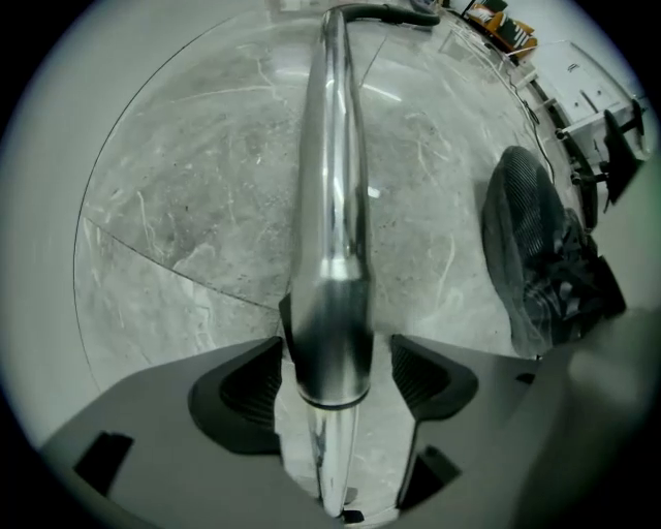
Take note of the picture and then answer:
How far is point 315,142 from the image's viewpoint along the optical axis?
74 millimetres

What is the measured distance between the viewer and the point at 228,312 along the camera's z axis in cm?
9.0

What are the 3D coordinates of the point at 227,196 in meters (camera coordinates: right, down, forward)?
(-0.071, -0.045, 0.088)

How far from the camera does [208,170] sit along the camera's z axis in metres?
0.085

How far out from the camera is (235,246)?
90 mm

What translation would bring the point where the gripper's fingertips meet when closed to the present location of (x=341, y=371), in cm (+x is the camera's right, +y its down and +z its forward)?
(-0.4, 0.5, -3.5)

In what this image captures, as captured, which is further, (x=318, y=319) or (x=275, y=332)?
(x=275, y=332)

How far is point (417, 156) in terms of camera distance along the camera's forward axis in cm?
10.3

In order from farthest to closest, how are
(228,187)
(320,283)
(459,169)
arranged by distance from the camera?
1. (459,169)
2. (228,187)
3. (320,283)

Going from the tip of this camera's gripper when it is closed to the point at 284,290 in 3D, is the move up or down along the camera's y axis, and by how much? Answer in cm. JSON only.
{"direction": "up", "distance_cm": 3.7}

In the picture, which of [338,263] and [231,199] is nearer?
[338,263]

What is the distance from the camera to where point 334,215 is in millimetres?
64

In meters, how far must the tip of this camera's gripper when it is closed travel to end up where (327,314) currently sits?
0.058

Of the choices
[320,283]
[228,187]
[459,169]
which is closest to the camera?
[320,283]

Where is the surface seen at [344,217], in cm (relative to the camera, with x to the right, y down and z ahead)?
(0.4, -2.0, 6.4)

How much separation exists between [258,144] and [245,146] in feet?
0.034

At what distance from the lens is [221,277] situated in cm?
8.9

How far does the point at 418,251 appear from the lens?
104 millimetres

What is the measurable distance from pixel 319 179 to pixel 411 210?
0.239 feet

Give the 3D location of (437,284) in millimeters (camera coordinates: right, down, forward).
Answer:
(80, 16, 107)

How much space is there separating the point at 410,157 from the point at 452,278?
0.339ft

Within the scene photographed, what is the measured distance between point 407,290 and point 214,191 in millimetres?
153

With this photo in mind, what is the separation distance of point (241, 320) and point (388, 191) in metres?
0.135

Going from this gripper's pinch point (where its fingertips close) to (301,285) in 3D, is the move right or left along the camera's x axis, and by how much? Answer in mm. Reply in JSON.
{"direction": "left", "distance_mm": 22}

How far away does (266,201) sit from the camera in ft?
0.300

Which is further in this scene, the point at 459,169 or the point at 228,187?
the point at 459,169
